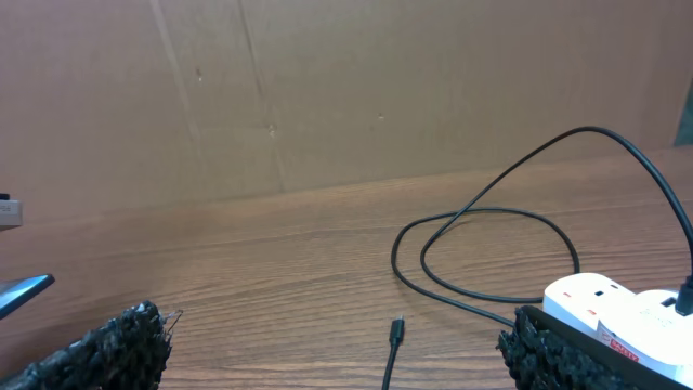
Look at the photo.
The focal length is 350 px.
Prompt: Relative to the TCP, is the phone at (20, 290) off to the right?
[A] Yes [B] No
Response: [B]

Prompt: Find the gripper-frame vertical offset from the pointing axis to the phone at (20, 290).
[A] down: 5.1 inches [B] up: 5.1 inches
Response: [A]

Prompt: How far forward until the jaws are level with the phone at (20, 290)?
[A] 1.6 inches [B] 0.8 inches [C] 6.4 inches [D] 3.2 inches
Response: [C]

